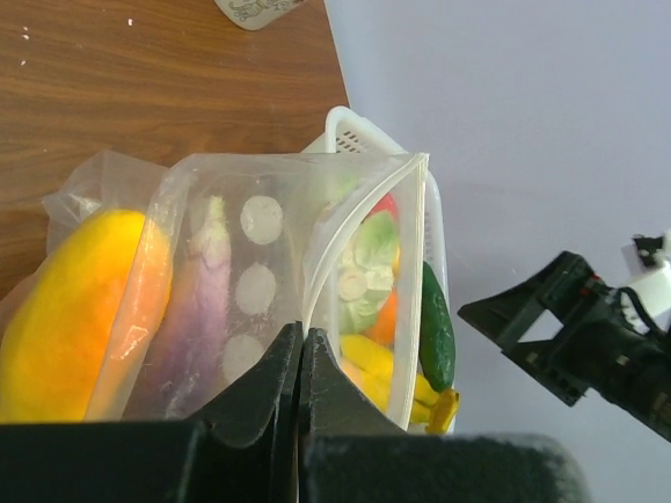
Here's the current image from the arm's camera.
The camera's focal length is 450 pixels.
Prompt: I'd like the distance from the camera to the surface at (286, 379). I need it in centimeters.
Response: 9.7 centimeters, roughly.

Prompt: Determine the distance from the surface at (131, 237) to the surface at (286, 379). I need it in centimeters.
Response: The distance is about 16.3 centimeters.

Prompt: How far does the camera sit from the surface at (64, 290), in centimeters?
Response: Depth: 21.5 centimeters.

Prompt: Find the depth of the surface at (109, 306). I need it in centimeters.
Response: Depth: 21.5 centimeters.

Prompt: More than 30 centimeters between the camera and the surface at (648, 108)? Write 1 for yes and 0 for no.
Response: 1

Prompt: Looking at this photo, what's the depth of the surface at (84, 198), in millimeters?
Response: I'd estimate 322 millimeters.

